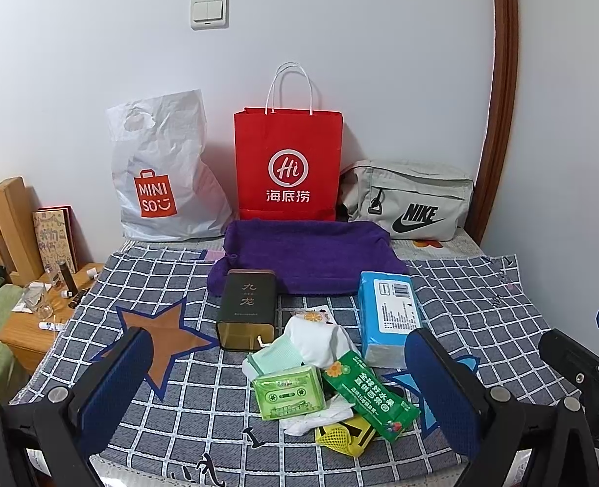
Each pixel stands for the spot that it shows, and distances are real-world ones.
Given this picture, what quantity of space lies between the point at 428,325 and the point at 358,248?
0.24 meters

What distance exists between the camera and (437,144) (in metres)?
0.76

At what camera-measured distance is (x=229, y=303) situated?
0.41 metres

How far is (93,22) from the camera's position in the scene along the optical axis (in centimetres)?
47.5

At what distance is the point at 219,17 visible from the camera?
1.755 ft

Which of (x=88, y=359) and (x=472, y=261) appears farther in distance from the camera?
(x=472, y=261)

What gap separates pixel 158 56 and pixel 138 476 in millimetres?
809

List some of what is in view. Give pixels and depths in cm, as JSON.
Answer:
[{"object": "grey waist bag", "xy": [409, 199], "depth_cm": 67.2}, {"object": "purple towel", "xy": [306, 253], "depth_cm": 63.2}, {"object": "red paper bag", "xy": [288, 168], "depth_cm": 63.4}, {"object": "dark green snack packet", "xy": [369, 387], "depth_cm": 32.9}, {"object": "light green tissue pack", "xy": [288, 391], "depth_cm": 30.7}, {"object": "white sock", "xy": [315, 338], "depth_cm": 35.0}]

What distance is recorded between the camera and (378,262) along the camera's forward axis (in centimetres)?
60.7

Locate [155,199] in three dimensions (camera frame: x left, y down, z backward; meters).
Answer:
(0.289, -0.090, -0.551)

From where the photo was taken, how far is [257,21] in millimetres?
557

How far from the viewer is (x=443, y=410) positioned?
76mm

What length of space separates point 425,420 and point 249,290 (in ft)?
1.03

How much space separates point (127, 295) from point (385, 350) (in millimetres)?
445

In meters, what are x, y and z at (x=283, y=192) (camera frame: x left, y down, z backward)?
(0.034, -0.113, -0.662)

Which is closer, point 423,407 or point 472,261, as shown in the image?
point 423,407

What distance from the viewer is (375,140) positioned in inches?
29.09
